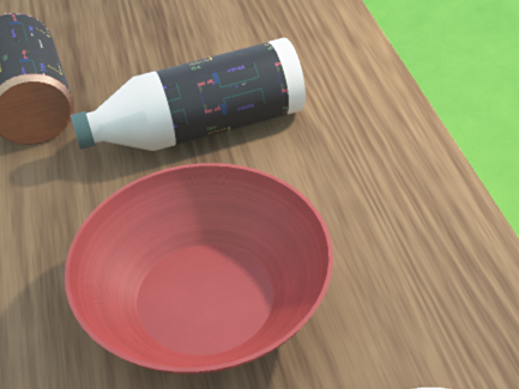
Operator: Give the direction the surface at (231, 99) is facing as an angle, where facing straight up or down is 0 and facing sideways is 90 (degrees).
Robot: 64 deg
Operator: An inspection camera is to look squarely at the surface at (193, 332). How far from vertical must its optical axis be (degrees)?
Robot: 0 deg
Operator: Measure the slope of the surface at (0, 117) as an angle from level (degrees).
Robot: 90 deg
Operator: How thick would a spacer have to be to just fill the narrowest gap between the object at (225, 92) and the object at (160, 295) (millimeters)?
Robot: 63 millimeters
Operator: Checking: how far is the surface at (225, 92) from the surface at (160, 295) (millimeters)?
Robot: 184 millimeters
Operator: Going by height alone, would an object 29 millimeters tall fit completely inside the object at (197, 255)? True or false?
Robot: True
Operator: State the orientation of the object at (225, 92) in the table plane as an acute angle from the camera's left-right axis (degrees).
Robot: 19 deg
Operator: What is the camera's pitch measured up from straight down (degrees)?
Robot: 44 deg
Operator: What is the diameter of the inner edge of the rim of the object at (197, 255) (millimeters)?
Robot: 177 millimeters
